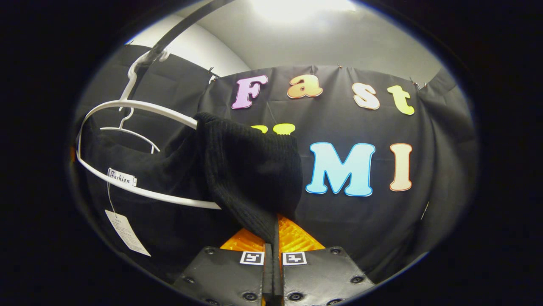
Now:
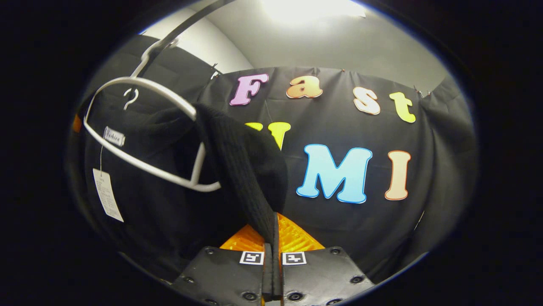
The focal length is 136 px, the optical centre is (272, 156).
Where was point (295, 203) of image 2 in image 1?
[306, 200]
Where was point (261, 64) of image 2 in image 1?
[258, 66]
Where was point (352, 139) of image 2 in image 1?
[355, 135]
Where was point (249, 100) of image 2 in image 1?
[250, 103]
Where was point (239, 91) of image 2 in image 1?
[240, 94]
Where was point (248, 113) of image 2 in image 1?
[251, 116]
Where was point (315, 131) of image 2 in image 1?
[319, 130]
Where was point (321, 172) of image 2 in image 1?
[328, 169]
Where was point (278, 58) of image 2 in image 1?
[276, 58]
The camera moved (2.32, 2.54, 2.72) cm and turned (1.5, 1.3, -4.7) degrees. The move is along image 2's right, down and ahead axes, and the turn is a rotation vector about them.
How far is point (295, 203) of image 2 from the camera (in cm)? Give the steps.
Same point in image 1: (306, 200)
Lens distortion: too large to triangulate
Depth ≈ 59.4 cm
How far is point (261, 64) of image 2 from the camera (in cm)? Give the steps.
Same point in image 1: (258, 66)
Lens distortion: too large to triangulate
Depth ≈ 213.0 cm
